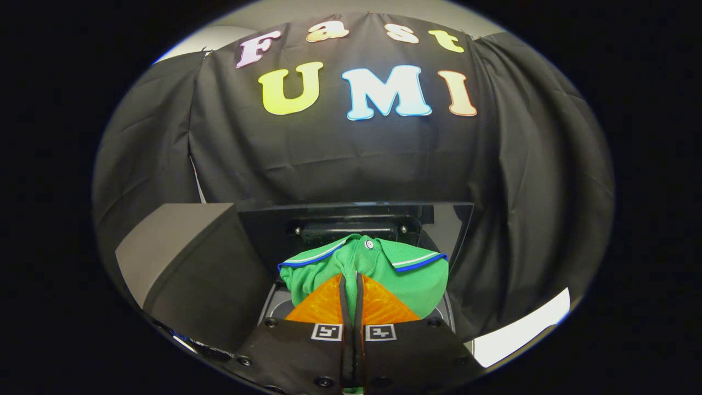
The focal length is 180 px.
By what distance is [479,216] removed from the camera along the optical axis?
828 mm

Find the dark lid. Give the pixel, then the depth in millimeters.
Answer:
[351, 219], 232 millimeters

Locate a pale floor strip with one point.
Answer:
[521,329]

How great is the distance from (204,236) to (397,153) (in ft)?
2.38

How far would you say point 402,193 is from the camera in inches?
31.28

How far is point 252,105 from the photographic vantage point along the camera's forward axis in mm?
640

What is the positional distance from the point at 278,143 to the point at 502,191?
1040 millimetres

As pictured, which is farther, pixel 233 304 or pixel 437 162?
pixel 437 162

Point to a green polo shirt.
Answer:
(408, 277)

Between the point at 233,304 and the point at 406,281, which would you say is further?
the point at 233,304

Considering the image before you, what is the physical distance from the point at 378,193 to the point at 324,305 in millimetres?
737

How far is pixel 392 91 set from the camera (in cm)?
59.3

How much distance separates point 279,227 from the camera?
257 mm

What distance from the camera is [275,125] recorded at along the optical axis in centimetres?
70.2

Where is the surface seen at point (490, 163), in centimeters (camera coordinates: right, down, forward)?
(63.9, -22.9, 66.1)

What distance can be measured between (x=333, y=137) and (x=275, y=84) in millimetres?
460

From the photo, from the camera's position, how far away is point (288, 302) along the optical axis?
0.968ft

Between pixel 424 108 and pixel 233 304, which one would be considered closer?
pixel 233 304

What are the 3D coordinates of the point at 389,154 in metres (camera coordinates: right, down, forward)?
(0.138, -0.245, 0.722)

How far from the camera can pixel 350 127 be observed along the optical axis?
27.22 inches

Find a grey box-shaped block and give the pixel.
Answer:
(186, 264)
